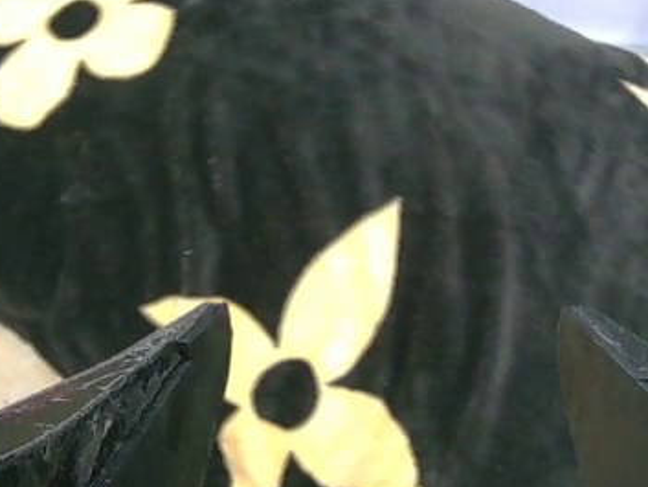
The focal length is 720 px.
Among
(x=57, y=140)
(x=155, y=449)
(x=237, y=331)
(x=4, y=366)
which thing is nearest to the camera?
(x=155, y=449)

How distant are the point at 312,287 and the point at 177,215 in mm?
66

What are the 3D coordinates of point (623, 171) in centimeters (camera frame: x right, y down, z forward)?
(13.6, -3.3, 31.3)

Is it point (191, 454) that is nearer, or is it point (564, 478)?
point (191, 454)

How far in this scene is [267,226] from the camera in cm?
31.3

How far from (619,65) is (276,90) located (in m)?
0.174

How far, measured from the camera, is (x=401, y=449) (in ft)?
0.986

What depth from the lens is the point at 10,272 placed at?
1.242ft

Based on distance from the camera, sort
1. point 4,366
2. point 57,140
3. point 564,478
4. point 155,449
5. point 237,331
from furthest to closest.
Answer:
point 4,366 → point 57,140 → point 237,331 → point 564,478 → point 155,449

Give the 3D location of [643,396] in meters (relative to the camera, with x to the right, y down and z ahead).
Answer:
(0.043, 0.021, 0.093)

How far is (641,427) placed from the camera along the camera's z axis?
0.095 meters

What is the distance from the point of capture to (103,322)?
0.348 metres

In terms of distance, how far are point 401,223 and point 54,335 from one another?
197 mm

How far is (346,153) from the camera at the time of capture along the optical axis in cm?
31.2

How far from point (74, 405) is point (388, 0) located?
303mm

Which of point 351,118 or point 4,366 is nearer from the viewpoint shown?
point 351,118

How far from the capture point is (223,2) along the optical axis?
344mm

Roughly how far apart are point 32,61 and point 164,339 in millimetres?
265

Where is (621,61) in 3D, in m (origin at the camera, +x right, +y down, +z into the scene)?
(0.153, -0.094, 0.353)

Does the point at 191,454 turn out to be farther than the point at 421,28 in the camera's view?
No

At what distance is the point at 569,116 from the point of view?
0.323 m

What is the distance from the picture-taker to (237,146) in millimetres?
317

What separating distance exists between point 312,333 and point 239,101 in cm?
10.6
